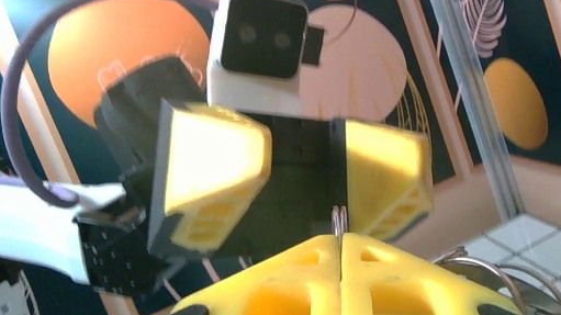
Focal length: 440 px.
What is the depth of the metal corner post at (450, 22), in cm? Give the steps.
Actual span ≈ 5.1 cm
Opposite edges: (439, 26), (464, 18)
Apparent span = √((464 − 439)² + (26 − 18)²) = 26 px
Distance = focal length × actual span / apparent span = 440 × 5.1 / 26 = 86.3 cm
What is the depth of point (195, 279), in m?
0.778
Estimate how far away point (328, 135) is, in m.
0.225
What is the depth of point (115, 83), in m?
0.260
